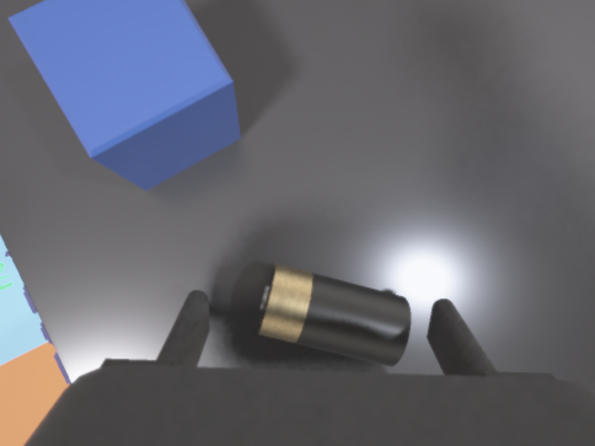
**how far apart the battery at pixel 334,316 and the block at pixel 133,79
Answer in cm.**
Straight line: 9.4 centimetres.

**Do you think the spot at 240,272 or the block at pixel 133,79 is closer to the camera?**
I'd say the block at pixel 133,79.

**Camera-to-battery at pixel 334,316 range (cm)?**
13.6 centimetres, roughly.

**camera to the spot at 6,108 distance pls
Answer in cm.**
The camera is 15.6 centimetres from the spot at 6,108.

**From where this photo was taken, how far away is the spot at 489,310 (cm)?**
Its depth is about 16.9 centimetres.

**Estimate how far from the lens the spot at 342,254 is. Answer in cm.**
16.5 centimetres from the camera.

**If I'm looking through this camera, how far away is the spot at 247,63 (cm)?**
Maybe 16.7 centimetres.

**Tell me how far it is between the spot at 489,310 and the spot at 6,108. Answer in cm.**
20.9 centimetres or so.

